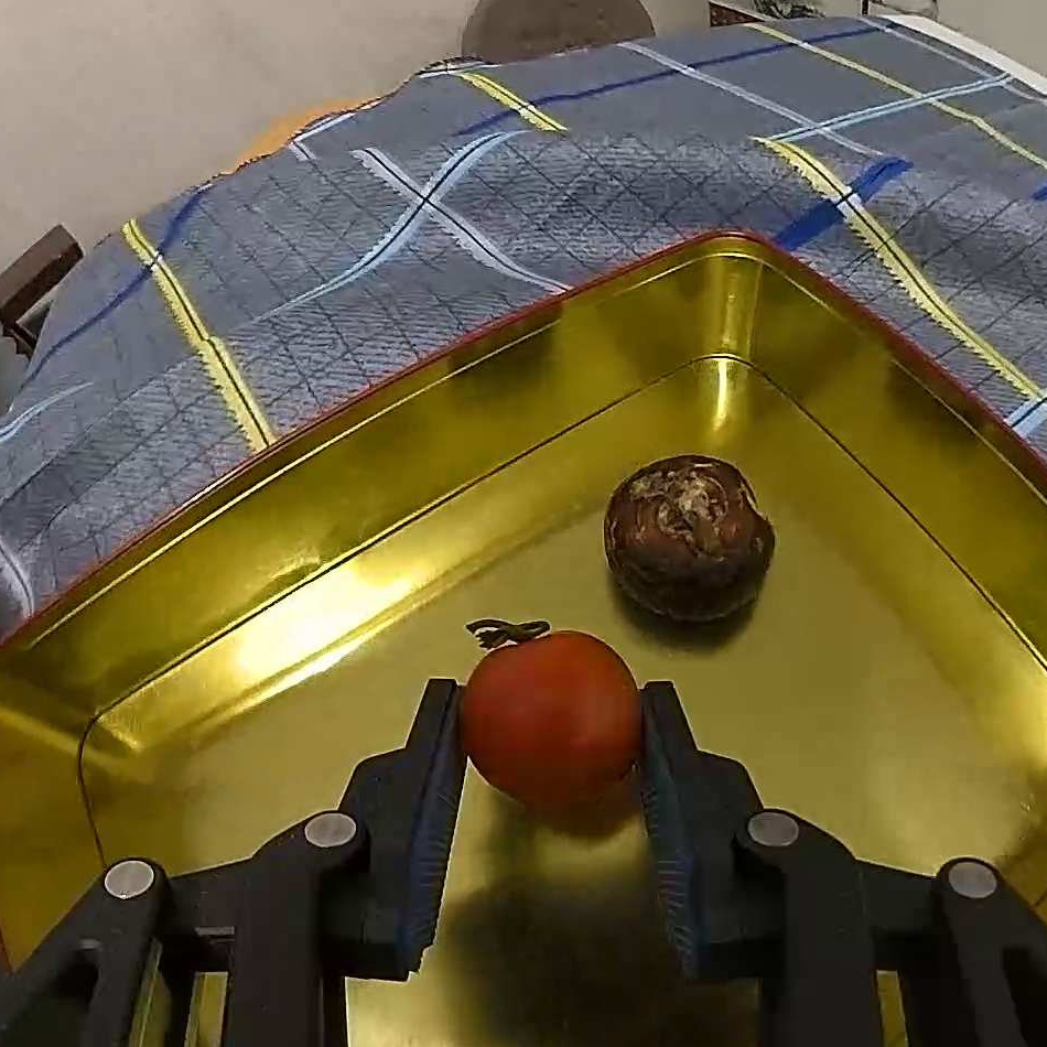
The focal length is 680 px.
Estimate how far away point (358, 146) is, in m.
0.32
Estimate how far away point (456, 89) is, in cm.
33.3
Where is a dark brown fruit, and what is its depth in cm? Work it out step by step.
Position in the image: (690, 538)
Opposite edges: (647, 466), (726, 614)
Span in pixels = sqrt((726 - 647)**2 + (614 - 466)**2) = 168 px
True span ~ 3.8 cm
Distance from the camera = focal length * true span / span in pixels = 680 * 3.8 / 168 = 15.4 cm
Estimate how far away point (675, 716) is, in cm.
10.4
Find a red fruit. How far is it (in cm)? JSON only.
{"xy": [549, 712], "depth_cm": 10.3}
